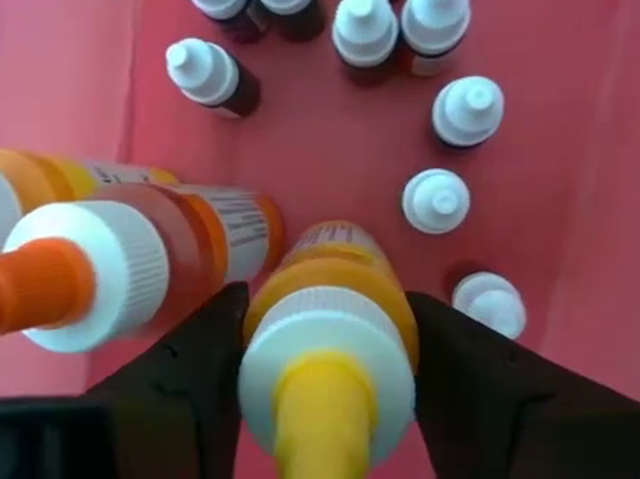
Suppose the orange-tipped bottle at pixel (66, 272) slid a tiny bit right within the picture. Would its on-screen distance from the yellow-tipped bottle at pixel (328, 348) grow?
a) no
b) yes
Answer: a
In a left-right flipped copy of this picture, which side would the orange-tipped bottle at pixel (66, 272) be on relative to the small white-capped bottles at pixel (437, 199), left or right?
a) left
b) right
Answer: b
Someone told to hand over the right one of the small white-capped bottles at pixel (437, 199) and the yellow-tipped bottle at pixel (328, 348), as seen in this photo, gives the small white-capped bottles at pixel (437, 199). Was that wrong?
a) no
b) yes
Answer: a
